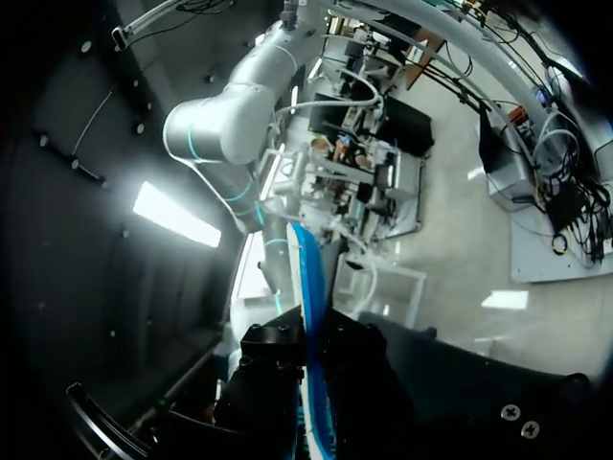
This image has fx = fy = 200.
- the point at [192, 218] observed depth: 2281 mm
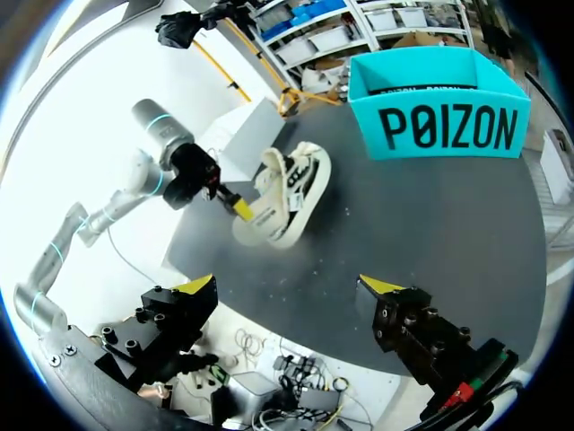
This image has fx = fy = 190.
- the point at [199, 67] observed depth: 1418 mm
